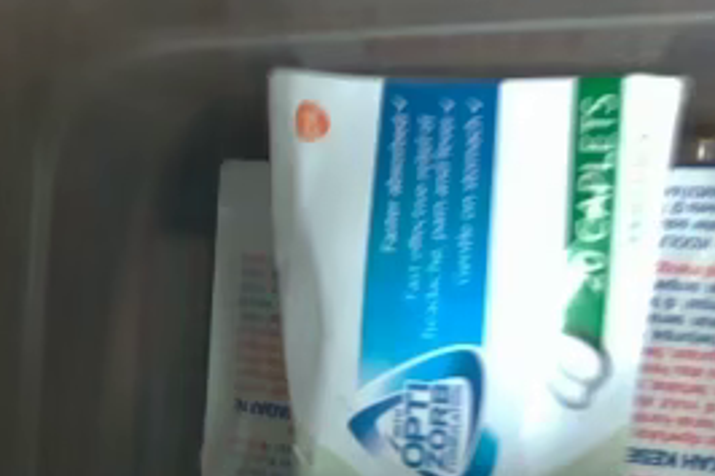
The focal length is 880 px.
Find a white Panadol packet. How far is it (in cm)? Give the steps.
Location: (466, 192)
Edges: (294, 408), (630, 411)
Span in the image = sqrt((630 - 294)^2 + (411 - 408)^2) = 336 px
Actual span ≈ 4.1 cm
Depth = focal length * actual span / span in the image = 880 * 4.1 / 336 = 10.7 cm
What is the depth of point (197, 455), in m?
0.191
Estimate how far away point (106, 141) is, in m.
0.201
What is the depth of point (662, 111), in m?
0.102
